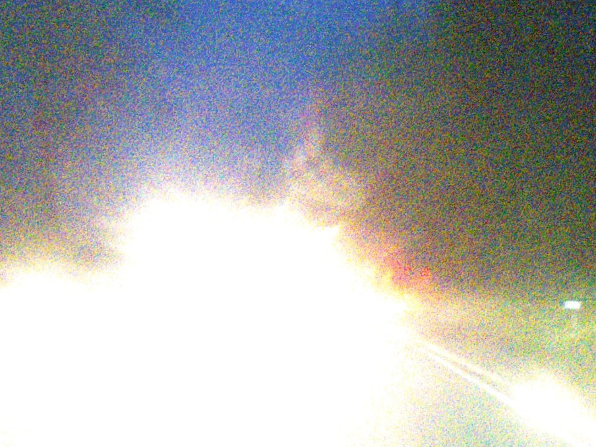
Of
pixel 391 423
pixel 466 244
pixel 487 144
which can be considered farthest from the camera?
pixel 466 244

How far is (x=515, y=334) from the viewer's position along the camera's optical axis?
80.2ft

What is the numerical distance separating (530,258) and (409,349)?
588 inches

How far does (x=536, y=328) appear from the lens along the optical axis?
23663 mm

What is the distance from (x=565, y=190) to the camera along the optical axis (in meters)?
36.3

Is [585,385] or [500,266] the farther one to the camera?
[500,266]

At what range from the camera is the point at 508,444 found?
9.99m

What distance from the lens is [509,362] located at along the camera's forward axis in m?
17.2

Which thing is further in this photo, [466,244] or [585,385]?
[466,244]

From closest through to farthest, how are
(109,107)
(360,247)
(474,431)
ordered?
1. (474,431)
2. (360,247)
3. (109,107)

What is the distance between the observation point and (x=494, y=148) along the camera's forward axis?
39446mm

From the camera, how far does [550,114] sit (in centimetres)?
3724

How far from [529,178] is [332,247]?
1677cm

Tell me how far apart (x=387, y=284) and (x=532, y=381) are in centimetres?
881

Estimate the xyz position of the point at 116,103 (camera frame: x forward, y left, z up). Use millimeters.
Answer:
(36524, 5997, 3799)

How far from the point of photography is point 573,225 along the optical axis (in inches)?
1331

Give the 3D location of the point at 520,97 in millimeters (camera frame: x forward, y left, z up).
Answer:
(41589, -8762, 4725)

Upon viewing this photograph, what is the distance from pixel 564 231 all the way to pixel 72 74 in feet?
54.2

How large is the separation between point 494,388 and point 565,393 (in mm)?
2410

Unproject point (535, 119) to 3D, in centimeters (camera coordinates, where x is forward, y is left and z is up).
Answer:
(4154, -933, 391)

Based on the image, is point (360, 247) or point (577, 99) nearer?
point (360, 247)

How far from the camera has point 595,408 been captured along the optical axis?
1168cm

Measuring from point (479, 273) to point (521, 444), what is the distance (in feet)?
121
